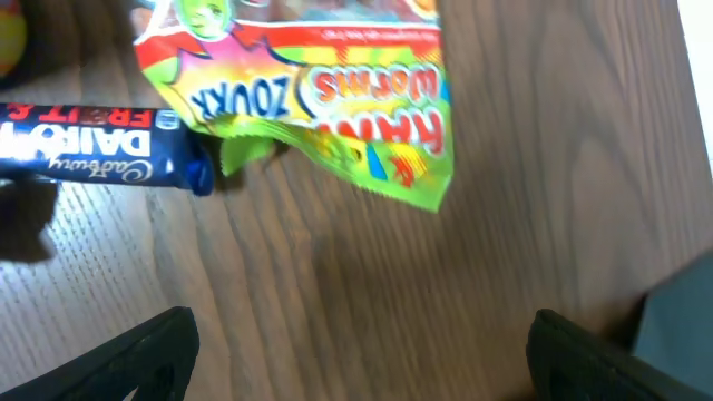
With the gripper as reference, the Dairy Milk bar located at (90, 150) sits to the left.
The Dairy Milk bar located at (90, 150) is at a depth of 132 mm.
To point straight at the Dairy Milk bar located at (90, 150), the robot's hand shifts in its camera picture up.
